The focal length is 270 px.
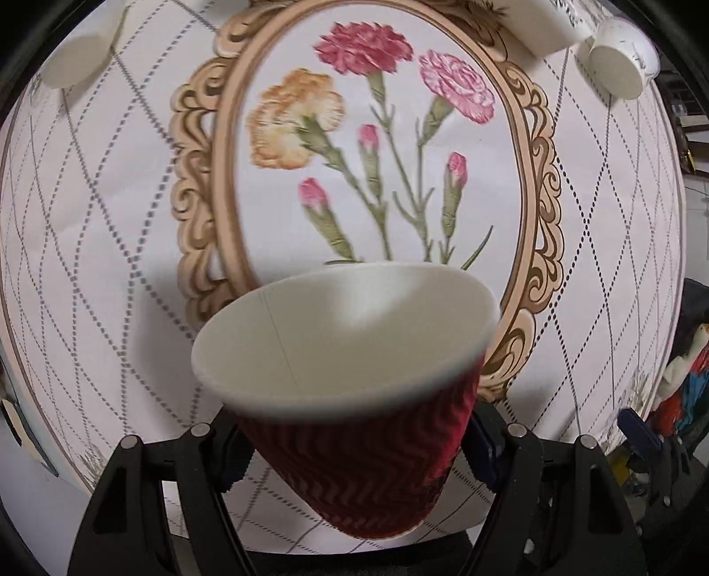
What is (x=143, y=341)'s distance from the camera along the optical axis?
12.6 centimetres

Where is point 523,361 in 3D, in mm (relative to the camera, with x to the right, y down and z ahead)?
(123, 38, 155)

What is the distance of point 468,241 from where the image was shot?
131 mm

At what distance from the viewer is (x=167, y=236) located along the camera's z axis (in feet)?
0.376

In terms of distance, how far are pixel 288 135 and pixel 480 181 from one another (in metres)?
0.103

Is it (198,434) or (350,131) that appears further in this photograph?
(350,131)

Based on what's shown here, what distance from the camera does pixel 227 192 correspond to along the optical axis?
113 millimetres

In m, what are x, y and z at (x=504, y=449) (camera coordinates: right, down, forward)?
(0.049, 0.044, 0.064)

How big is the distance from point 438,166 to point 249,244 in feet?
0.337

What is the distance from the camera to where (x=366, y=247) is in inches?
4.99

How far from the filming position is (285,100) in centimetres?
10.4

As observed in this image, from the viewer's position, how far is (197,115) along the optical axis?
10.0 centimetres

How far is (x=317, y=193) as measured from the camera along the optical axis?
4.67 inches

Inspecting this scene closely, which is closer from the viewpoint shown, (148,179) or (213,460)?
(213,460)

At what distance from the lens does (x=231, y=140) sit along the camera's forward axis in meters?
0.107

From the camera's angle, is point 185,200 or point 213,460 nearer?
point 213,460

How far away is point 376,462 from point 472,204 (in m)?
0.130

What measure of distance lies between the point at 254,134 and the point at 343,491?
0.485ft

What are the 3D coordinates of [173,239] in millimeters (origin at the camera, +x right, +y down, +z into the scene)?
(-88, -34, 115)

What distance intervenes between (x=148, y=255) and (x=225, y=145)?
7.0cm

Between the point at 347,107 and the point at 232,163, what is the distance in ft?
0.206
